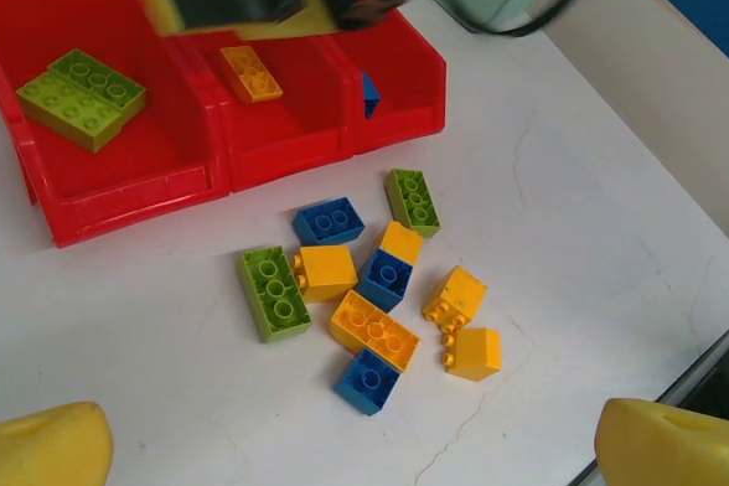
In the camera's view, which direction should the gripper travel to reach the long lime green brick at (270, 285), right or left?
Left
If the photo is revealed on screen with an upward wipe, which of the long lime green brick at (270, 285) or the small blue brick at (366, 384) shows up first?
The small blue brick
